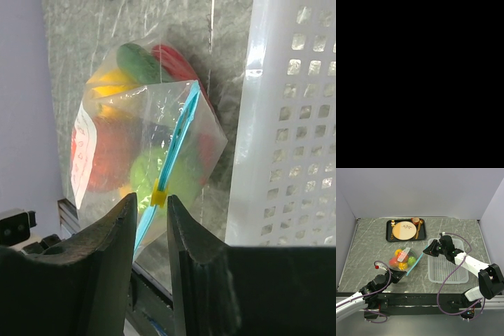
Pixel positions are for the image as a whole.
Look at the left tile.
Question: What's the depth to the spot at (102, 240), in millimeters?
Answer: 84mm.

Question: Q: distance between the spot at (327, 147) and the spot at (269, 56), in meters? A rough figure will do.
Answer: 0.07m.

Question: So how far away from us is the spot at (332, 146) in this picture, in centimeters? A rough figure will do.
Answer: 15cm.

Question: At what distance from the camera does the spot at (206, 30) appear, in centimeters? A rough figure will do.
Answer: 27cm.

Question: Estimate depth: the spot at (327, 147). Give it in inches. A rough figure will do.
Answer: 6in.

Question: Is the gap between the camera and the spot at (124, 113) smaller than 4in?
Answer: No.

